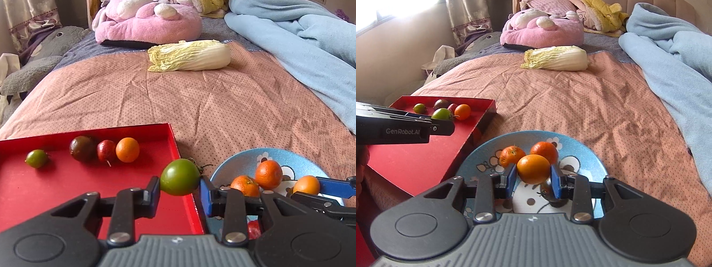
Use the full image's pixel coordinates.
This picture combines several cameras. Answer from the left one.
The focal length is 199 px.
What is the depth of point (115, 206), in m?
0.081
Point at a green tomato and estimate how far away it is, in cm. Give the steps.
Location: (179, 177)
Edges: (177, 196), (183, 158)
Apparent size = √((183 - 177)² + (196 - 158)²) = 38 px
True size ≈ 2.9 cm
Distance from the camera = focal length × true size / apparent size = 199 × 2.9 / 38 = 15.2 cm
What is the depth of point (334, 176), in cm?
25.4
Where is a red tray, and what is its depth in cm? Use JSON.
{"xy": [42, 187], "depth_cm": 22.5}
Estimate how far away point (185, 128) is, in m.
0.332
